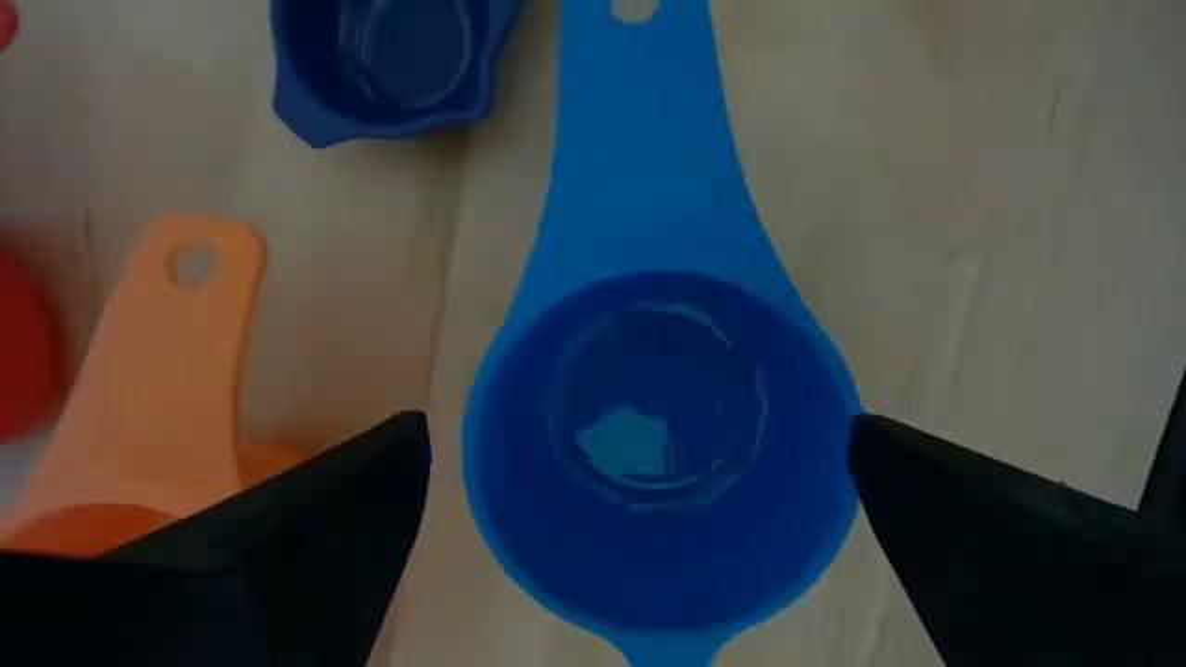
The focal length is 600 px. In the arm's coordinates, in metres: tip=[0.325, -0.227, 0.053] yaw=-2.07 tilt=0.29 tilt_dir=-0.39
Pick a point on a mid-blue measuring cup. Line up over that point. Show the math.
Mid-blue measuring cup: pixel (664, 404)
Going straight down, the gripper lands at: (642, 398)
Offset right in the picture ≈ 0.006 m
Offset up in the picture ≈ -0.002 m
Picture right, in the arm's axes = (cos(yaw), sin(yaw)) = (cos(-2.07), sin(-2.07)) = (-0.479, -0.878)
Picture up, in the arm's axes = (-sin(yaw), cos(yaw)) = (0.878, -0.479)
Move = offset right × picture right + offset up × picture up = 0.006 × (-0.479, -0.878) + (-0.002) × (0.878, -0.479) = (-0.005, -0.004) m
Goal = tip + move = (0.325, -0.227) + (-0.005, -0.004) = (0.320, -0.231) m
Length of the move = √((-0.005)² + (-0.004)²) = 0.006 m
Lined up to begin with (within 0.02 m)? 0.006 < 0.02, so yes
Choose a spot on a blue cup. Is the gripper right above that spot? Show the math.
Blue cup: pixel (384, 62)
Going straight down, the gripper lands at: (642, 398)
Offset right in the picture ≈ -0.065 m
Offset up in the picture ≈ 0.086 m
Picture right, in the arm's axes = (cos(yaw), sin(yaw)) = (cos(-2.07), sin(-2.07)) = (-0.479, -0.878)
Picture up, in the arm's axes = (-sin(yaw), cos(yaw)) = (0.878, -0.479)
Move = offset right × picture right + offset up × picture up = -0.065 × (-0.479, -0.878) + 0.086 × (0.878, -0.479) = (0.107, 0.016) m
Goal = tip + move = (0.325, -0.227) + (0.107, 0.016) = (0.432, -0.211) m
Length of the move = √(0.107² + 0.016²) = 0.108 m
Lined up (within 0.02 m)? 0.108 ≥ 0.02, so no
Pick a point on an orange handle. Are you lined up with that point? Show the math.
Orange handle: pixel (141, 445)
Going straight down, the gripper lands at: (642, 398)
Offset right in the picture ≈ -0.104 m
Offset up in the picture ≈ -0.003 m
Picture right, in the arm's axes = (cos(yaw), sin(yaw)) = (cos(-2.07), sin(-2.07)) = (-0.479, -0.878)
Picture up, in the arm's axes = (-sin(yaw), cos(yaw)) = (0.878, -0.479)
Move = offset right × picture right + offset up × picture up = -0.104 × (-0.479, -0.878) + (-0.003) × (0.878, -0.479) = (0.047, 0.093) m
Goal = tip + move = (0.325, -0.227) + (0.047, 0.093) = (0.372, -0.134) m
Length of the move = √(0.047² + 0.093²) = 0.104 m
Lined up (within 0.02 m)? 0.104 ≥ 0.02, so no
